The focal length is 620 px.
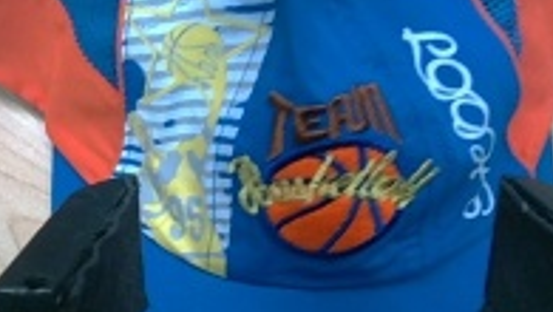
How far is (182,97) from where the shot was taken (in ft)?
0.46

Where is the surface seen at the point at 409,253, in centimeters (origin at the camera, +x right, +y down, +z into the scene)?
(3.2, 2.4, 15.0)

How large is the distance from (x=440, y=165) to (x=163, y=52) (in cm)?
6.7

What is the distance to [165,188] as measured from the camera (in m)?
0.15

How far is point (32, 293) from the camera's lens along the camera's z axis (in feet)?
0.21

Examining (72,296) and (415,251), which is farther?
(415,251)

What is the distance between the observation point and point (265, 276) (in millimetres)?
150

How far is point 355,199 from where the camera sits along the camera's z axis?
0.435 ft

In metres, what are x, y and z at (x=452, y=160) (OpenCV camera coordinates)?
(0.039, 0.001, 0.139)

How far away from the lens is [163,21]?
13.7cm

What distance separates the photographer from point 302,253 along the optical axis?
14.0 centimetres

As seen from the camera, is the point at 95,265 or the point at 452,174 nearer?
the point at 95,265

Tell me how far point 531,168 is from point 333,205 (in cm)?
9.1

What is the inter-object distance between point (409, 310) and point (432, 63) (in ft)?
0.21

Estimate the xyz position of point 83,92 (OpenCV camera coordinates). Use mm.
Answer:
(-52, -17, 166)

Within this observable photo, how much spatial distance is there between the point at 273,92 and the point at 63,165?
84 millimetres

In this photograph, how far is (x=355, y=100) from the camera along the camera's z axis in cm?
12.8

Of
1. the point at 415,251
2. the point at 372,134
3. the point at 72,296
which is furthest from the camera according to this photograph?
the point at 415,251

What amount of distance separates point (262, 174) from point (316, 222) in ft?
0.05

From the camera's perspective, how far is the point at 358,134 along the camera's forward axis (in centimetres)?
12.6

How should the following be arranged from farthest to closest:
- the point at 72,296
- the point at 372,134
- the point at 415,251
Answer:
1. the point at 415,251
2. the point at 372,134
3. the point at 72,296

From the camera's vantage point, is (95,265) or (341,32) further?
(341,32)

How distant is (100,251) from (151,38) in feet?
0.24
